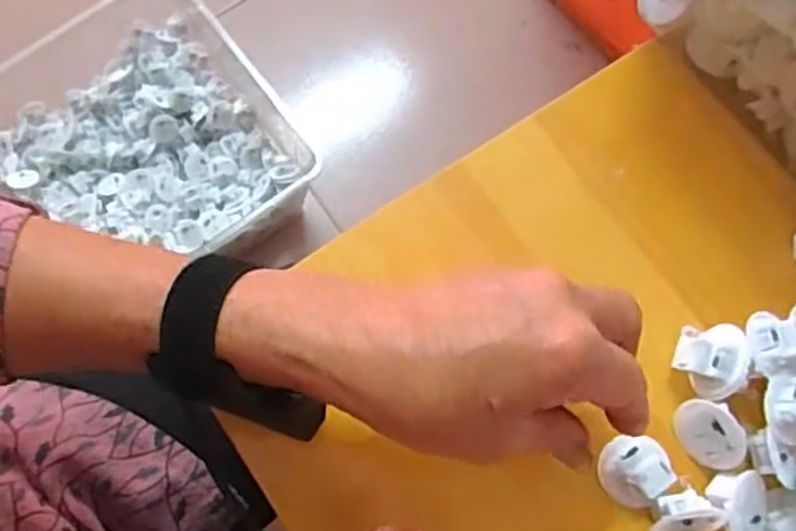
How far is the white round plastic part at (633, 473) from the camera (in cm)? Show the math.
Edge pixels: (598, 479), (679, 479)
Actual size ≈ 3.7 cm
Apparent size = 679 - 598 = 81 px
Focal length ≈ 790 px
Distance = focal length × actual size / apparent size = 790 × 3.7 / 81 = 36.1 cm
